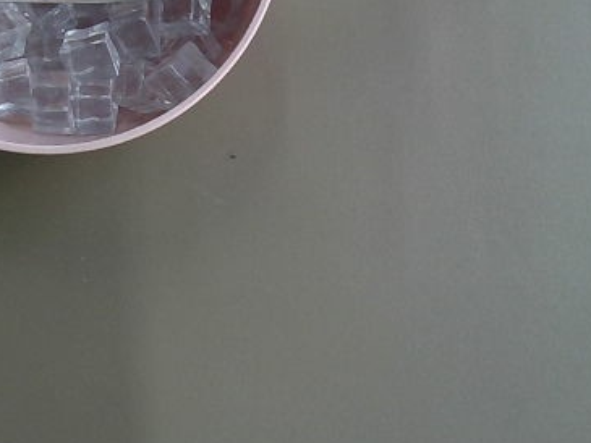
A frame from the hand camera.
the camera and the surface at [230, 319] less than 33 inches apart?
Yes.
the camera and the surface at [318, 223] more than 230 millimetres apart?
Yes.
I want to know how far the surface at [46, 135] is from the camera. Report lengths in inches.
13.9 inches.
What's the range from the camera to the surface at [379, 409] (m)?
0.414 metres.
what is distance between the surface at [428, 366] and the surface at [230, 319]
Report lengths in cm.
11.0 centimetres.
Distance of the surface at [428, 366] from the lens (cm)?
41.7 centimetres.
